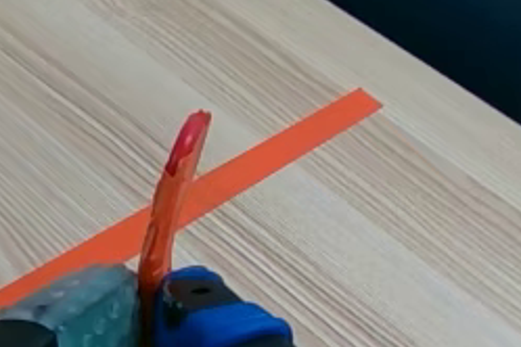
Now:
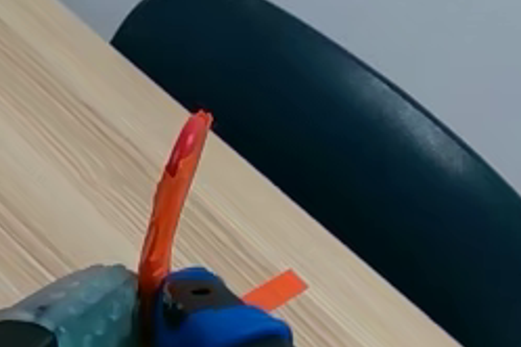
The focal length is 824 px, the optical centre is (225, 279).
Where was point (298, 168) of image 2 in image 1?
out of view
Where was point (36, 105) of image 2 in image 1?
out of view
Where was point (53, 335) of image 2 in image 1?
on the gripper
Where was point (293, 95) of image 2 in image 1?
out of view
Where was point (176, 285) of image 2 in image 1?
on the gripper
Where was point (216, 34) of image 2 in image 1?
out of view
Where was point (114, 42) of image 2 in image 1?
out of view
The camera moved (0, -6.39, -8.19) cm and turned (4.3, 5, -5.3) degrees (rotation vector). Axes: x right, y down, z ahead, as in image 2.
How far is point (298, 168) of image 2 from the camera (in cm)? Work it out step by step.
Match in image 1: out of view, so can't triangulate
Depth by eye ≈ 67.7 cm
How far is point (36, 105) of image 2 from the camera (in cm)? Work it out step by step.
Match in image 1: out of view, so can't triangulate
Depth by eye ≈ 62.0 cm
